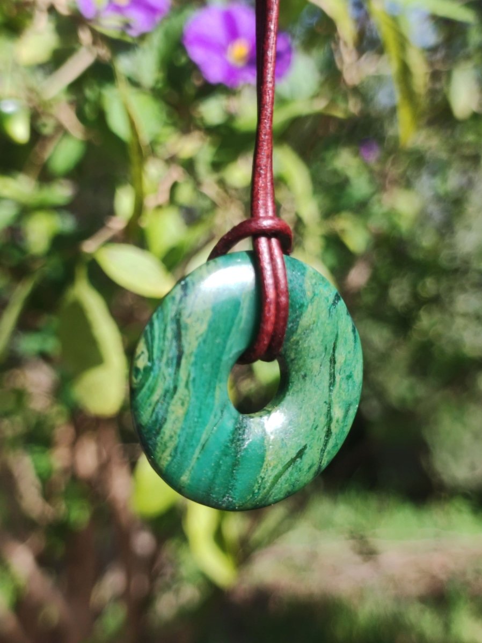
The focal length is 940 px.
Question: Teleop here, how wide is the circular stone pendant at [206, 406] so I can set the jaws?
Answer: about 0.039 meters

